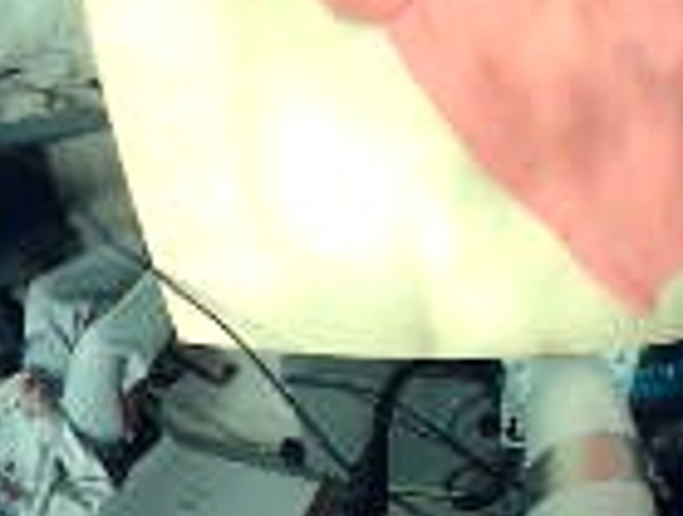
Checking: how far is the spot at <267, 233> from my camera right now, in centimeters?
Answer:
The spot at <267, 233> sits about 33 centimeters away.
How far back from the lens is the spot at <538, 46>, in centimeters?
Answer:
21 centimeters from the camera.
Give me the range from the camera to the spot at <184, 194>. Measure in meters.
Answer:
0.34 meters, roughly.
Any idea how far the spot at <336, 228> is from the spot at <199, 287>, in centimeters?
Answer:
I'd say 18 centimeters.
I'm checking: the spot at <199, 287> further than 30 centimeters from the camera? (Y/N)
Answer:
Y
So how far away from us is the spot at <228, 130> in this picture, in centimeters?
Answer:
About 30 centimeters from the camera.
